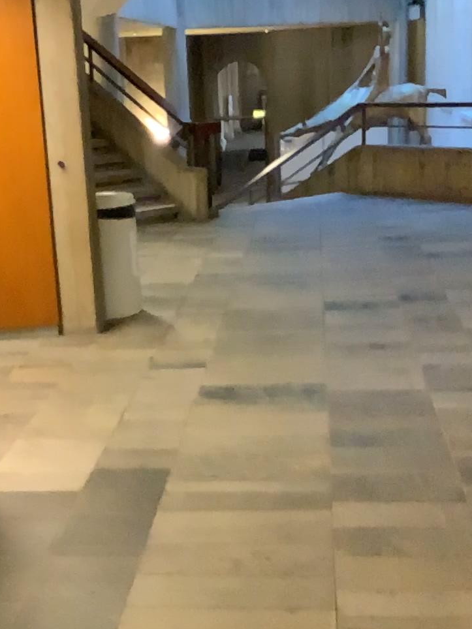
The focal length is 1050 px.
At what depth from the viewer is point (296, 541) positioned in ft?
10.9

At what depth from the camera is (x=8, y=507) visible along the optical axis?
3632 mm

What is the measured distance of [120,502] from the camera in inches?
144

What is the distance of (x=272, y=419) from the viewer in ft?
14.5

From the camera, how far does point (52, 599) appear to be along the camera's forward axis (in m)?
2.99

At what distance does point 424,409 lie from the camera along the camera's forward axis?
4.49 m

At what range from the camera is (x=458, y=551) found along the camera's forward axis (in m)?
3.21
